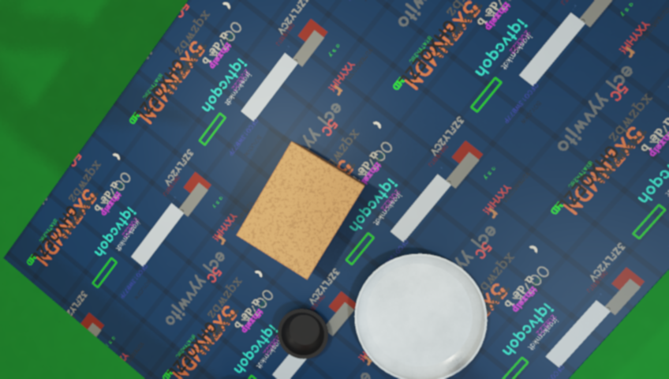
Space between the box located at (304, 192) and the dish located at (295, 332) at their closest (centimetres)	4.1 cm
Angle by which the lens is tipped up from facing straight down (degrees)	6°
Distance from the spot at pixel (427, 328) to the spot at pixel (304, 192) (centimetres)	19.5 cm
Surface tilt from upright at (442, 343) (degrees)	90°
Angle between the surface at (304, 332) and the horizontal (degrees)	0°
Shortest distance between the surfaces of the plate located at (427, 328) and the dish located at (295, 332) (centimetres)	3.0 cm
